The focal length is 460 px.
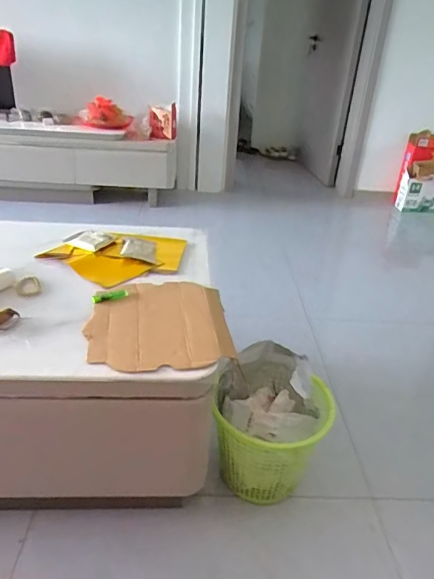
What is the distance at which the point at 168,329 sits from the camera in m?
0.930

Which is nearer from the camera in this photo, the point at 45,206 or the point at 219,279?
the point at 219,279

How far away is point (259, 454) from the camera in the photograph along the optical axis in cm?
98.3

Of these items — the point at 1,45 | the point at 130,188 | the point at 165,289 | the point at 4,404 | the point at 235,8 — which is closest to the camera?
the point at 4,404

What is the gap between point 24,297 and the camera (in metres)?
1.004

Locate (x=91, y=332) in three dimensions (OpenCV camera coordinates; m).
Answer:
(-0.249, 0.085, 0.910)

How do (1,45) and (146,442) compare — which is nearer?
(146,442)

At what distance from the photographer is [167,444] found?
916mm

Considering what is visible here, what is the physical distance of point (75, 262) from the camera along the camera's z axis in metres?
1.151

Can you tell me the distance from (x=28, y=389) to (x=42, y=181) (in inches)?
74.85

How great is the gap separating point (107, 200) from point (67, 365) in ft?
6.404

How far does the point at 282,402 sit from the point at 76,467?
0.484m

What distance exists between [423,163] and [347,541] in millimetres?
2261

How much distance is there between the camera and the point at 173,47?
235.9 cm

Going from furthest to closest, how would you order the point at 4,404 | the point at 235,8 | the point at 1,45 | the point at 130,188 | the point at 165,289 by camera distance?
the point at 130,188 > the point at 235,8 > the point at 1,45 > the point at 165,289 > the point at 4,404

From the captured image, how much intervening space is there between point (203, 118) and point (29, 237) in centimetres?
154.8

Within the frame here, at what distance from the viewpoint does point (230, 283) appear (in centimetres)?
210.6

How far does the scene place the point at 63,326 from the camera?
93.5cm

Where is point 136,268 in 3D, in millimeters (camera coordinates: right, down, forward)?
(-199, -53, 1137)

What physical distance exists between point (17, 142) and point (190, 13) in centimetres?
107.8

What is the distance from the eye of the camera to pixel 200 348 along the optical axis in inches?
34.91

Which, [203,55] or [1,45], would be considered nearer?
[1,45]

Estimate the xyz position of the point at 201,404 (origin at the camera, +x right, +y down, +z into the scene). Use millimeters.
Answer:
(-30, 219, 872)
